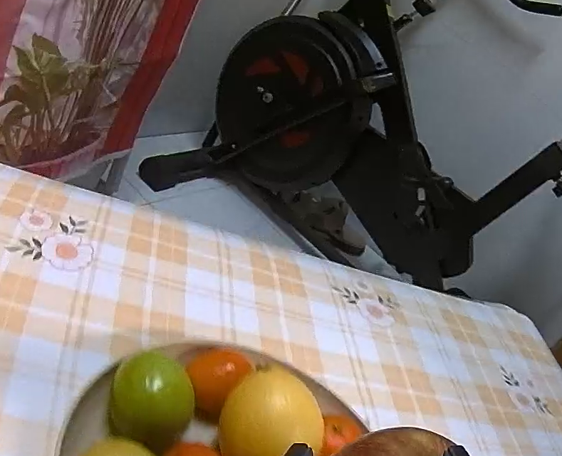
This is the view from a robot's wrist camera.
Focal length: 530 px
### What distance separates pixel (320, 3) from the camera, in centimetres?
Its depth is about 153.7 cm.

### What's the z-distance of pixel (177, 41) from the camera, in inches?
Somewhere near 36.8 in.

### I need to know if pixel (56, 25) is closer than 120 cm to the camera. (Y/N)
Y.

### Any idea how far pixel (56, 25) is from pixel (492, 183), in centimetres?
I'd say 112.3 cm.

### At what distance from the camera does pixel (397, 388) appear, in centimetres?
Approximately 38.8 cm.

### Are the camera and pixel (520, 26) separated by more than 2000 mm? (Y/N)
N.

